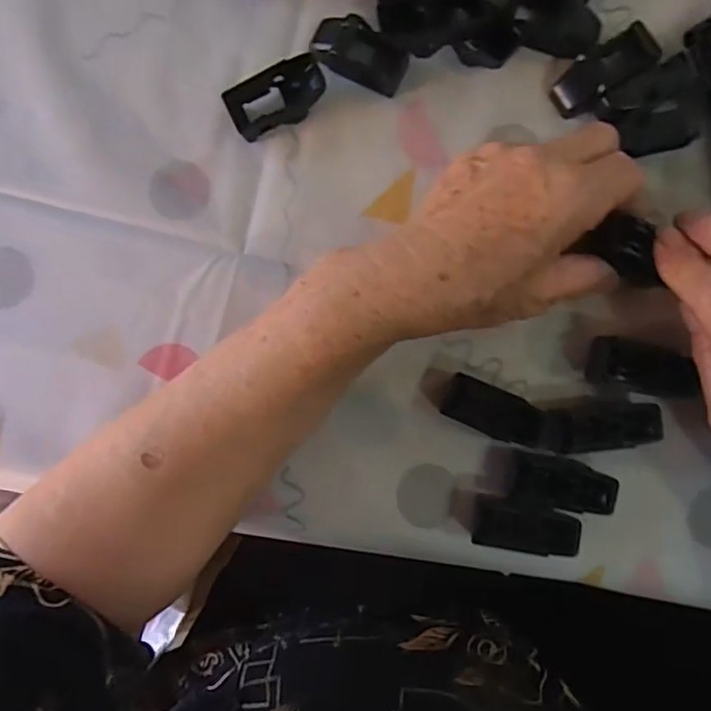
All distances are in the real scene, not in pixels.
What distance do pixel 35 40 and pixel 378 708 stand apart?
38.9cm

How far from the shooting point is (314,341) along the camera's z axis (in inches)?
9.15

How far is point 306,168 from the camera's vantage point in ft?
0.993

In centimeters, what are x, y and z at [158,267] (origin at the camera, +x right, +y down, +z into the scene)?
(-10.3, -4.6, 30.6)

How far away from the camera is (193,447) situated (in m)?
0.237

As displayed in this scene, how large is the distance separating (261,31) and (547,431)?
25.6 centimetres

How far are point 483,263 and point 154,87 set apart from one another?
0.206 metres

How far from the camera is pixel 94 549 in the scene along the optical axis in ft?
0.782

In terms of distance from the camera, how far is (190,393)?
24.5 cm

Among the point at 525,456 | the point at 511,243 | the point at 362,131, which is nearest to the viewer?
the point at 511,243

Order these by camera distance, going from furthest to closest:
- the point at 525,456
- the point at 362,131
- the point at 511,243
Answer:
the point at 362,131
the point at 525,456
the point at 511,243

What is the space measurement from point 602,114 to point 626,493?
189mm

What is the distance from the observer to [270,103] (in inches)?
12.09

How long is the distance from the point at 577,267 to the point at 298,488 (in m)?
0.175

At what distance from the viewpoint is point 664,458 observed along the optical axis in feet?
0.910

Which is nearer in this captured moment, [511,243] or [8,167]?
[511,243]

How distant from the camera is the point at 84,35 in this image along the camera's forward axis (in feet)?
1.032

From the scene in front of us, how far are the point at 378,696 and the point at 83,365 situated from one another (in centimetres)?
23.1

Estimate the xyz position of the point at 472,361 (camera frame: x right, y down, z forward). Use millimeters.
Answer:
(61, 3, 292)

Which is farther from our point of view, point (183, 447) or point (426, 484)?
point (426, 484)

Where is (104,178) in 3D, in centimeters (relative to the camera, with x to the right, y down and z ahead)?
(-13.0, -9.2, 30.8)

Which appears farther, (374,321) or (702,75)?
(702,75)

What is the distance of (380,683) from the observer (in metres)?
0.302
